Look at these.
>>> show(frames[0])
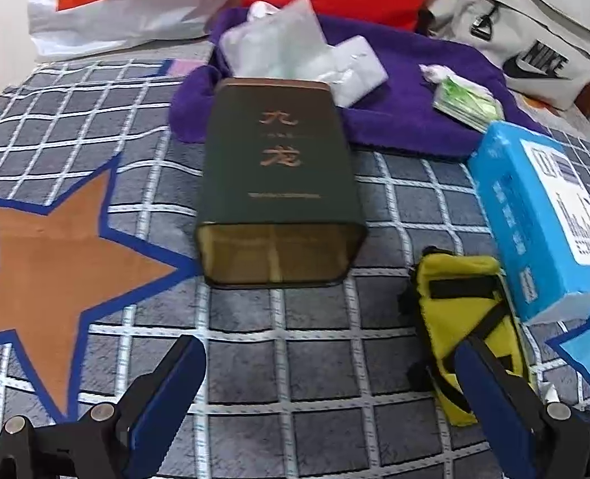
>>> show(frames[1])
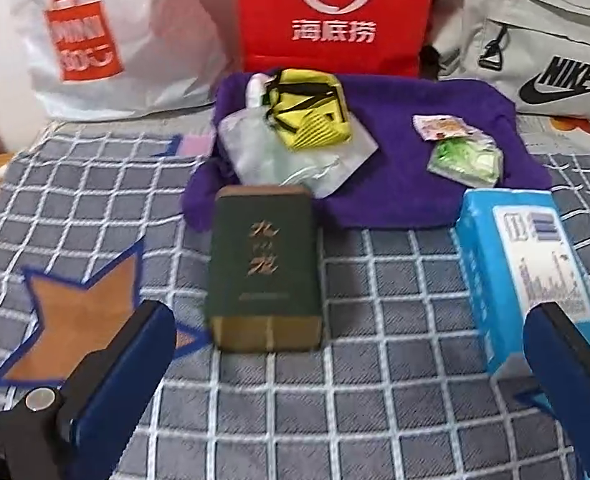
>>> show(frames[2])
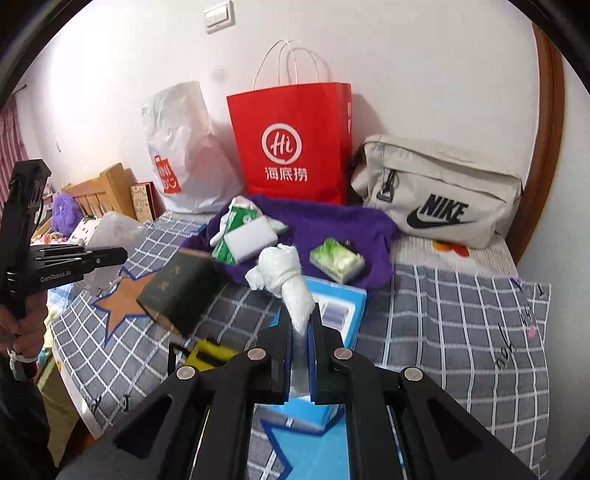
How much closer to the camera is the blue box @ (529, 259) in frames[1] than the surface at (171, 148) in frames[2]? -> 8.6 centimetres
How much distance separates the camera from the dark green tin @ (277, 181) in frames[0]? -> 15.8 centimetres
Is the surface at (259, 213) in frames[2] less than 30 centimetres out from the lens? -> no
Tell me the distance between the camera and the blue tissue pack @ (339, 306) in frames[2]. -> 23.8 centimetres
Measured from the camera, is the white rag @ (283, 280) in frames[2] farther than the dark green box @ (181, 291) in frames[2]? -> no
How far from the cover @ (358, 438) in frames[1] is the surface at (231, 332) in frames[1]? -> 11.6 centimetres
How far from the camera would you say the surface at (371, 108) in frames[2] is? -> 40.3 centimetres
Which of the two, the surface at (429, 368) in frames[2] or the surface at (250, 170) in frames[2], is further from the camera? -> the surface at (250, 170) in frames[2]
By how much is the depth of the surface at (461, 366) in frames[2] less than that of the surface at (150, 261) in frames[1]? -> 17.3 centimetres
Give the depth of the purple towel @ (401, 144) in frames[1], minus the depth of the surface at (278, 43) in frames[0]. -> 20.9 centimetres
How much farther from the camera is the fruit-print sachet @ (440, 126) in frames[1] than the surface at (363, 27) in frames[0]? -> 9.3 centimetres
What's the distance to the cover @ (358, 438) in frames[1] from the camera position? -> 28.8 centimetres
